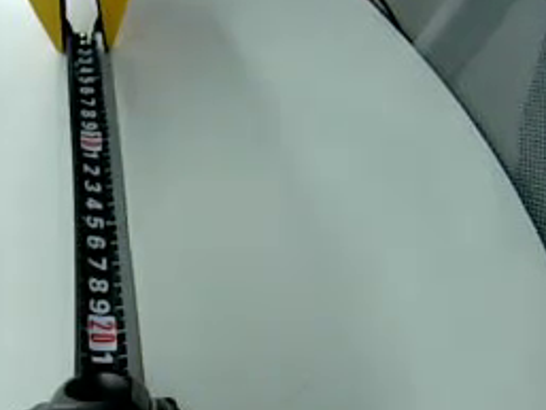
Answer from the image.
Of the red marking at pixel (96, 340) and the surface at (326, 205), the one nearer the lens is the red marking at pixel (96, 340).
From the camera's viewpoint, the closer of the surface at (262, 32) and the surface at (306, 190) is the surface at (306, 190).
Of the surface at (287, 289) and the surface at (362, 179), the more remote from the camera is the surface at (362, 179).
The z-distance from the camera to the surface at (134, 58) is 27.8 cm.
The Euclidean distance from the red marking at pixel (96, 340) to the surface at (287, 289) measures 8.4 cm.
The surface at (294, 185) sits 23.3 cm from the camera.
